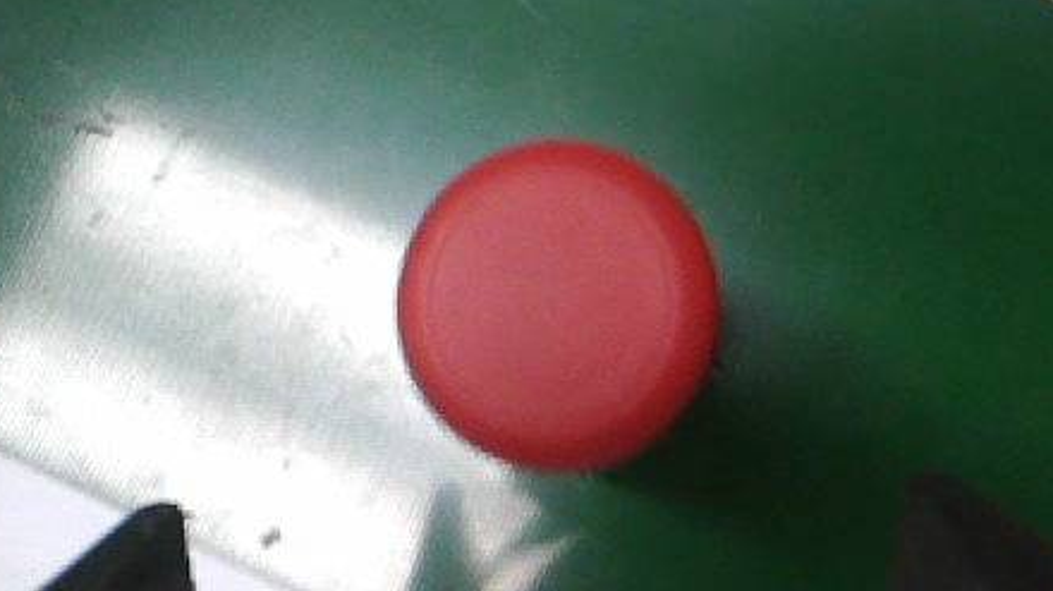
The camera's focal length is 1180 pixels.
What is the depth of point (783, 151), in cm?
21.0
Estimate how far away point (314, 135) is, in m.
0.22
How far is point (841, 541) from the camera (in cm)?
20.0
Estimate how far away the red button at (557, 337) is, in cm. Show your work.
Actual size ≈ 3.7 cm
Opposite edges: (557, 142), (557, 467)
Size in pixels = 467 − 142 = 325 px
Depth = focal length × actual size / size in pixels = 1180 × 3.7 / 325 = 13.4 cm
